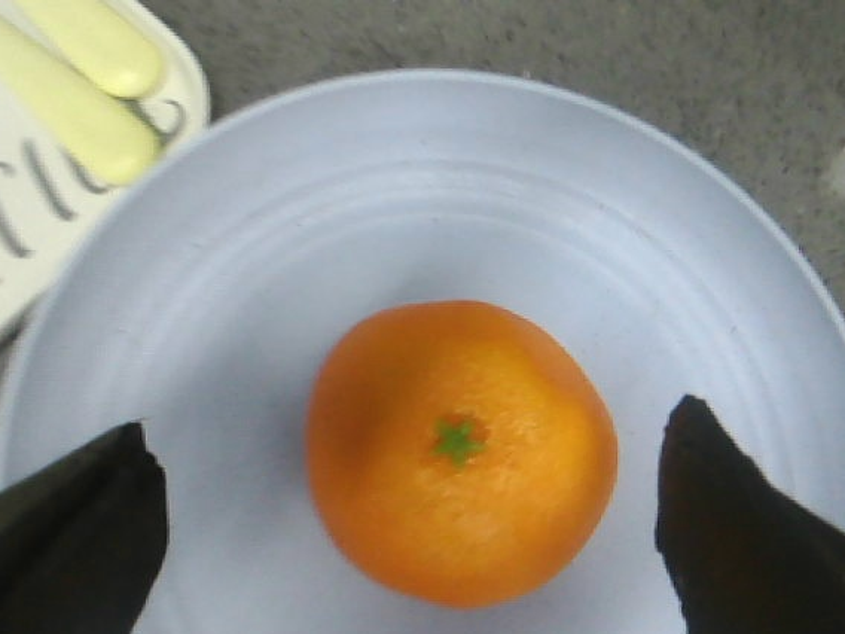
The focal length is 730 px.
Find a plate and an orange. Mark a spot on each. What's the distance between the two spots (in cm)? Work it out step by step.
Plate: at (354, 197), depth ~ 22.1 cm
Orange: at (463, 439), depth ~ 15.0 cm
Gap across the image ~ 6.9 cm
Depth gap = 22.1 - 15.0 = 7.1 cm
Total distance = sqrt(gap across the image**2 + depth gap**2) = sqrt(6.9**2 + 7.1**2) = 9.9 cm
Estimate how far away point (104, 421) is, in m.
0.20
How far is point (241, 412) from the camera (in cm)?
21.0
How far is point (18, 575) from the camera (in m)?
0.07
